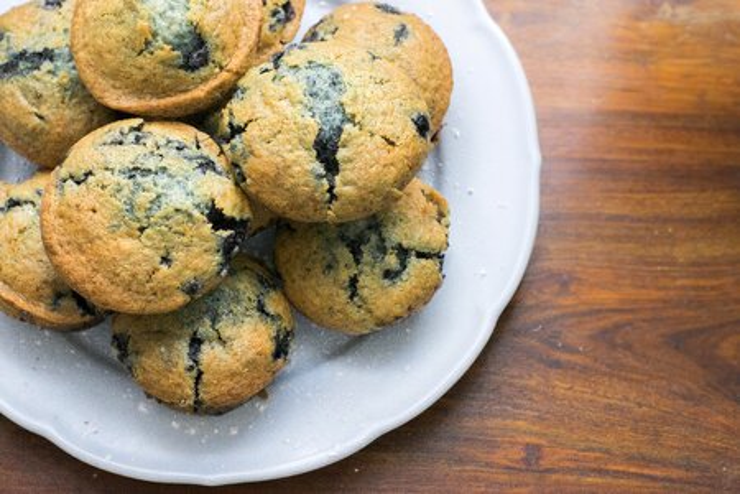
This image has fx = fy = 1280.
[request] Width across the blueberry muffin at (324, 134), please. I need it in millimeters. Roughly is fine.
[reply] 72 millimetres
